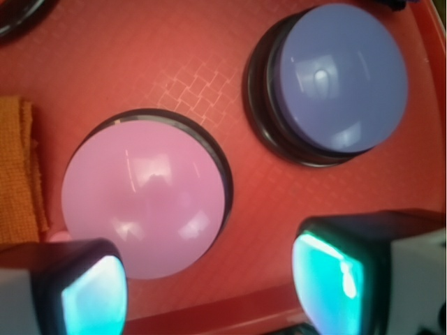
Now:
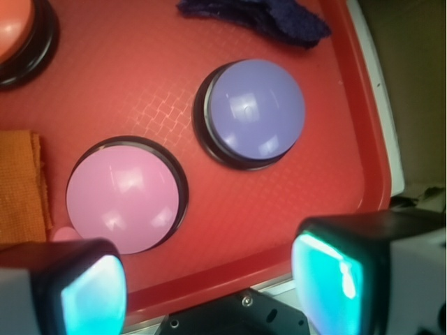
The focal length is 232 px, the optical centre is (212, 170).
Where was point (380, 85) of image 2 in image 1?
out of view
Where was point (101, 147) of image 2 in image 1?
[115, 122]
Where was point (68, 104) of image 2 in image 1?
[73, 62]
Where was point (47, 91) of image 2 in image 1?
[47, 45]
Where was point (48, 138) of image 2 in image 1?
[45, 109]
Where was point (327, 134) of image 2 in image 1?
[413, 124]
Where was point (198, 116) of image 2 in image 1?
[255, 83]
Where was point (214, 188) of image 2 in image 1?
[266, 188]
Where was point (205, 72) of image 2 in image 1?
[263, 27]
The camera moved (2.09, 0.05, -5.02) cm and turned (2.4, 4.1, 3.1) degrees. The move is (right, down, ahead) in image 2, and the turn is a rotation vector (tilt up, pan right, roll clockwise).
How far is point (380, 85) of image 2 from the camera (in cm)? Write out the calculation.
In image 1: out of view, so can't triangulate
Depth: about 22.6 cm
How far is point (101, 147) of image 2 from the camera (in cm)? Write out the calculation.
In image 1: (115, 122)
Lens distortion: small
Corrected for the turn = (115, 122) rotated by (-2.4, -4.1, -3.1) degrees = (93, 137)
Parallax in y = 137 - 147 = -10 px
Pixels from centre = 137 - 170 = -33 px
Depth = (focal length * move down - pixels from centre * move ahead) / parallax = (232 * 0.05 - (-33) * (-5.02)) / (-10) = (11.6 - 165.66) / (-10) = -154.06 / (-10) = 15.4 cm
